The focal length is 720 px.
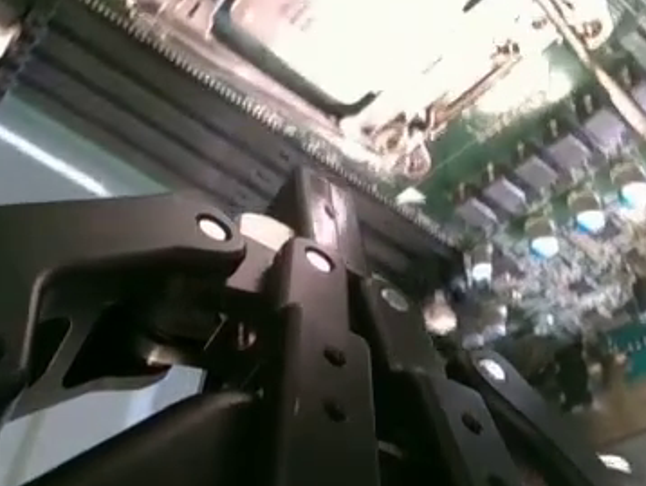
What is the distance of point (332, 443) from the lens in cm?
7.6

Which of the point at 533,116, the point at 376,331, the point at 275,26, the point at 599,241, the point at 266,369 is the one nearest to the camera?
the point at 266,369

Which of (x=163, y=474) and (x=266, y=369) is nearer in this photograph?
(x=163, y=474)

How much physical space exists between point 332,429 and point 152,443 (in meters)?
0.02

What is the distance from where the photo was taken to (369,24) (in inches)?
6.19

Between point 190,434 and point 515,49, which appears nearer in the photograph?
point 190,434

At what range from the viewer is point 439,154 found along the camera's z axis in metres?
0.19

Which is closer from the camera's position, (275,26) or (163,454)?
(163,454)

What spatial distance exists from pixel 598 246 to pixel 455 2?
0.316 ft

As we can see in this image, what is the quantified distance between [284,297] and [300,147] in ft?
0.33

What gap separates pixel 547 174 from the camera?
186mm

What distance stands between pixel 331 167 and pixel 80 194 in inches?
2.81

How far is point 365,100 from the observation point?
0.17m

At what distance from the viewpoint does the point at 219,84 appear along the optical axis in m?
0.18

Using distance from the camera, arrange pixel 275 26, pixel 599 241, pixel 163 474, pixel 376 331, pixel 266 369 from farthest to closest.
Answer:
pixel 599 241 → pixel 275 26 → pixel 376 331 → pixel 266 369 → pixel 163 474

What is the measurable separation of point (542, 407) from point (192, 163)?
0.12 metres

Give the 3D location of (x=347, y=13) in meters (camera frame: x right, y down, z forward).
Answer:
(0.005, -0.050, 0.156)

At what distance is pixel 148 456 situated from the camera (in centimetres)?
7.2

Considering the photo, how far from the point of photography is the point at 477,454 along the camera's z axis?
8.5cm

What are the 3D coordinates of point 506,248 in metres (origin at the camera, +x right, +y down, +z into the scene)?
(0.055, 0.002, 0.219)

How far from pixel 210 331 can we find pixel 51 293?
0.103 ft

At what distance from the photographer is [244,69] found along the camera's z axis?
0.17 metres

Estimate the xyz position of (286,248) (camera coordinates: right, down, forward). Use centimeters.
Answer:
(-0.6, 0.1, 12.1)
